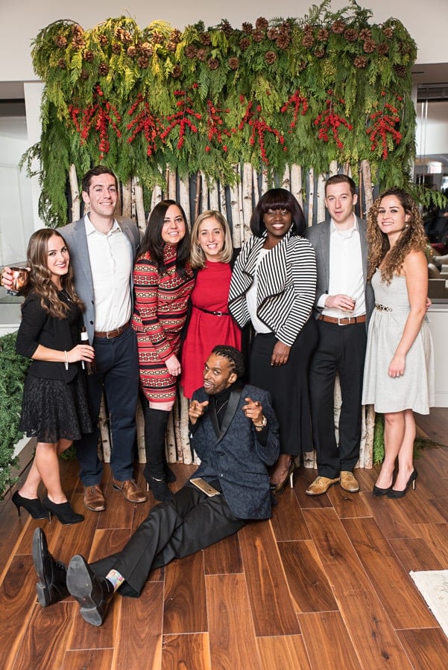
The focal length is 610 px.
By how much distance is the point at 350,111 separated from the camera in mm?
3662

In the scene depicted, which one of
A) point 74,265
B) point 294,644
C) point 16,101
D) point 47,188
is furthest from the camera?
point 16,101

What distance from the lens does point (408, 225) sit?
3242 mm

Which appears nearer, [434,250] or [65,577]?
[65,577]

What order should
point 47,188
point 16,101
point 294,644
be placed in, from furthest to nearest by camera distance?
point 16,101, point 47,188, point 294,644

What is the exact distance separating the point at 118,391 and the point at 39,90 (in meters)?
2.18

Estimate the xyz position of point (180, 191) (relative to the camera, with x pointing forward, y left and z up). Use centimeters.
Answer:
(391, 28, 92)

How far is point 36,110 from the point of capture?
4.15 m

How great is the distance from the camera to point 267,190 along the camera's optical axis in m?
3.68

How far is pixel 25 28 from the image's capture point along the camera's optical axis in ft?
13.1

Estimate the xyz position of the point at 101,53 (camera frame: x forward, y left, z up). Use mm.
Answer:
(3561, 721, 1654)

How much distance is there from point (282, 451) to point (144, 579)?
4.04 feet

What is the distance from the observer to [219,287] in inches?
138

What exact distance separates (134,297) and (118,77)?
52.6 inches

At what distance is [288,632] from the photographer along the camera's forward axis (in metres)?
2.38

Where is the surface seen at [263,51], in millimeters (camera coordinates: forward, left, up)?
(3574, -233, 1669)

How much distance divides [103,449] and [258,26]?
2830 mm

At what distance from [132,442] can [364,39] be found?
2745mm

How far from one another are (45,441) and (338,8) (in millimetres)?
3236

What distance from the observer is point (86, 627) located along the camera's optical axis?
8.02 ft

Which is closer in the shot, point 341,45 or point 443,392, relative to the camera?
point 341,45

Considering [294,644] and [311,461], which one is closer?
[294,644]

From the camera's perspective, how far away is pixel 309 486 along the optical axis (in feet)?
11.9
